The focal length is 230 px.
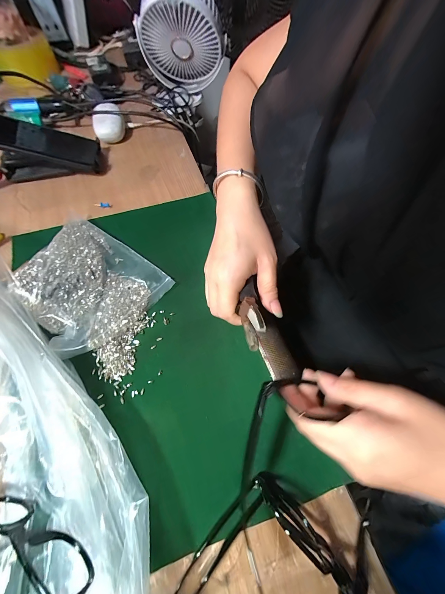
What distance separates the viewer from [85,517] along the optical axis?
0.21 m

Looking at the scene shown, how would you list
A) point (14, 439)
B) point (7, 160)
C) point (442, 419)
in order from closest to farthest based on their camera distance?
point (442, 419)
point (14, 439)
point (7, 160)

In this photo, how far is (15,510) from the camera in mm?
218

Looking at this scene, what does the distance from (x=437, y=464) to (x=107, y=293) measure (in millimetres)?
330

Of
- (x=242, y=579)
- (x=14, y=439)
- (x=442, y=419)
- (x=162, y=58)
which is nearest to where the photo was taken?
(x=442, y=419)

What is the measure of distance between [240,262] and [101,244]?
240mm

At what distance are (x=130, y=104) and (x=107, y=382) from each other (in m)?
0.53

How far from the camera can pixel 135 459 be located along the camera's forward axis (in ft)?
0.77

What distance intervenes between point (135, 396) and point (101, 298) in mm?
127

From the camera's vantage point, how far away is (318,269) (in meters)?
0.33

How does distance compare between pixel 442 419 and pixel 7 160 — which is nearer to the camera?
pixel 442 419

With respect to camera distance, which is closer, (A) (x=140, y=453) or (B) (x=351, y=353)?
(A) (x=140, y=453)

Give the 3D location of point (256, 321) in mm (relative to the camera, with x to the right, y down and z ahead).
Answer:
(27, 19, 184)

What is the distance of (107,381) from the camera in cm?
26.9

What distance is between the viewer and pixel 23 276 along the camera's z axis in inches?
11.16

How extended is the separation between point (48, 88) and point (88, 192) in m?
0.32

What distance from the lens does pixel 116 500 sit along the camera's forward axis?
0.21 metres

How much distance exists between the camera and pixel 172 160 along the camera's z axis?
0.44 m

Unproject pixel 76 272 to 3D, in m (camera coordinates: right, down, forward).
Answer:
(-0.188, -0.031, 0.302)

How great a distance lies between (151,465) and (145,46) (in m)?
0.69

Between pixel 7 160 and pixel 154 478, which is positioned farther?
pixel 7 160

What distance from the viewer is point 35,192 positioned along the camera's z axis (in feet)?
1.27

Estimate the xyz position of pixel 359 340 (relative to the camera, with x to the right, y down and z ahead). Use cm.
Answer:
(17.9, 5.7, 30.7)
